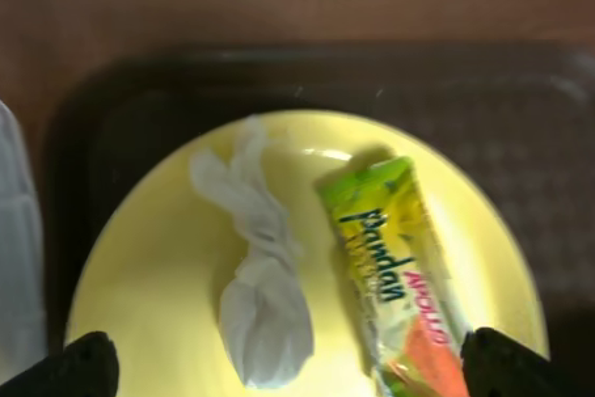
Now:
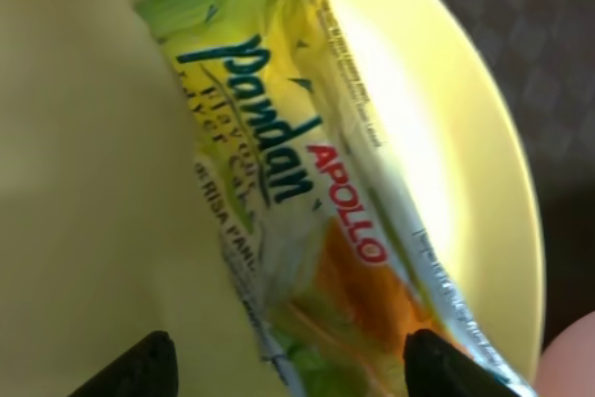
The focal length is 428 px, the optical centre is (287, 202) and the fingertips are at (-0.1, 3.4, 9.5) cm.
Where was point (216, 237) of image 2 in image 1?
[353, 323]
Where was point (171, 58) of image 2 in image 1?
[335, 219]
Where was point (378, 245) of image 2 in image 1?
[443, 334]
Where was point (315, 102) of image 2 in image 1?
[411, 249]
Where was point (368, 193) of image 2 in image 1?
[440, 303]
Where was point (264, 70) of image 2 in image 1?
[381, 227]
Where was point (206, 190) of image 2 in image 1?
[355, 294]
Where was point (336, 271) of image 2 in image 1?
[417, 346]
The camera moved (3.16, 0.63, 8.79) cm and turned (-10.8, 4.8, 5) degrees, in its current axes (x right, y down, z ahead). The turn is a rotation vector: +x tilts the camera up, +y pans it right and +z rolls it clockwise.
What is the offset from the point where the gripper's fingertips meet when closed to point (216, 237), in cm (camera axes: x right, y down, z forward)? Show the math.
Same point in image 1: (353, 323)
Lens distortion: small
Corrected for the turn = (353, 323) rotated by (10.8, -4.8, -5) degrees = (321, 234)
Shift in x = 321 − 216 = 105 px
Pixels from centre = 321 − 287 = 34 px
Depth = (focal length × move right − pixels from centre × move ahead) / shift = (428 × 3.16 − 34 × 8.79) / 105 = (1352.48 − 298.86) / 105 = 1053.62 / 105 = 10.0 cm
Right of the camera = (x − centre x) × depth / focal length = (216 − 287) × 10.0 / 428 = -1.7 cm
Down from the camera = (y − centre y) × depth / focal length = (237 − 202) × 10.0 / 428 = 0.8 cm
From the fingertips = (right, down, depth) − fingertips = (-1.7, 0.8, 10.0) − (-0.1, 3.4, 9.5) = (-1.6, -2.6, 0.5) cm
Is that point where the fingertips would close? no
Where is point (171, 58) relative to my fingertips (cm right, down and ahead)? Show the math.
Same point in image 1: (335, 219)
Lens distortion: small
Corrected for the turn = (335, 219) rotated by (10.8, -4.8, -5) degrees = (297, 135)
Shift in x = 297 − 171 = 126 px
Pixels from centre = 297 − 287 = 10 px
Depth = (focal length × move right − pixels from centre × move ahead) / shift = (428 × 3.16 − 10 × 8.79) / 126 = (1352.48 − 87.9) / 126 = 1264.58 / 126 = 10.0 cm
Right of the camera = (x − centre x) × depth / focal length = (171 − 287) × 10.0 / 428 = -2.7 cm
Down from the camera = (y − centre y) × depth / focal length = (58 − 202) × 10.0 / 428 = -3.4 cm
From the fingertips = (right, down, depth) − fingertips = (-2.7, -3.4, 10.0) − (-0.1, 3.4, 9.5) = (-2.6, -6.8, 0.5) cm
Is that point where the fingertips would close? no
